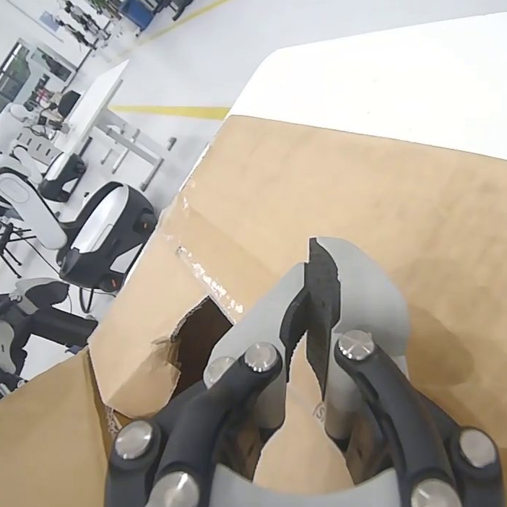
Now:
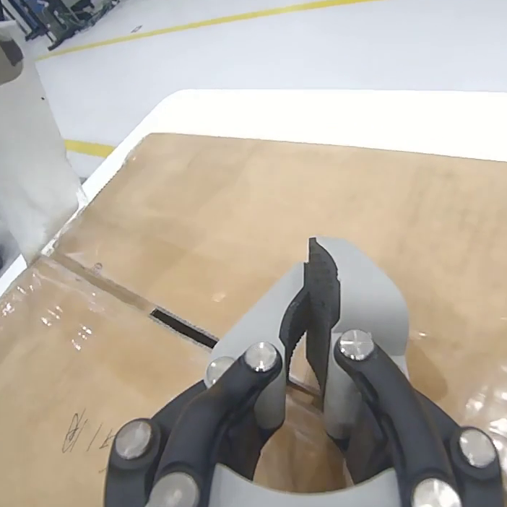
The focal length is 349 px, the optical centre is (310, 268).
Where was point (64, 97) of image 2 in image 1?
[190, 66]
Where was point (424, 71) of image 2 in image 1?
out of view
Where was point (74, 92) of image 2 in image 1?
[197, 59]
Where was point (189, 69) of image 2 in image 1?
[295, 15]
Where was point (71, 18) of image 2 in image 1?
out of view
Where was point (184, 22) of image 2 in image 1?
out of view
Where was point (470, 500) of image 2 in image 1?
on the gripper
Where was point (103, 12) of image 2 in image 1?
out of view
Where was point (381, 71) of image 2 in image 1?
out of view
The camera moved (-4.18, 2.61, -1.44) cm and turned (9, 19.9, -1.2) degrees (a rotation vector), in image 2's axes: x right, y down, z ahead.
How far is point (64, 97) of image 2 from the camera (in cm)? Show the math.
Match in image 1: (190, 66)
Lens distortion: too large to triangulate
Estimated depth ~ 295.7 cm
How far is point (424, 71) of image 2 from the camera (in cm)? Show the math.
Match in image 1: out of view, so can't triangulate
Estimated depth ~ 143.3 cm
